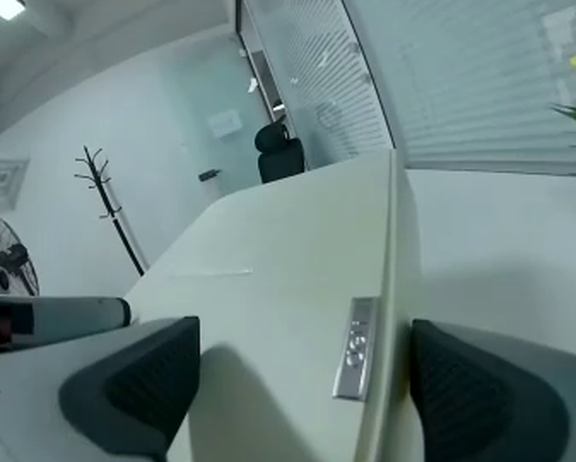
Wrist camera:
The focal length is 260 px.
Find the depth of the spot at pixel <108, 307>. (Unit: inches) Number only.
5.7
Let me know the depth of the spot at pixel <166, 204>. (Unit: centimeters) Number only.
235.2
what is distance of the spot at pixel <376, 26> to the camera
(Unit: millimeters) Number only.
506
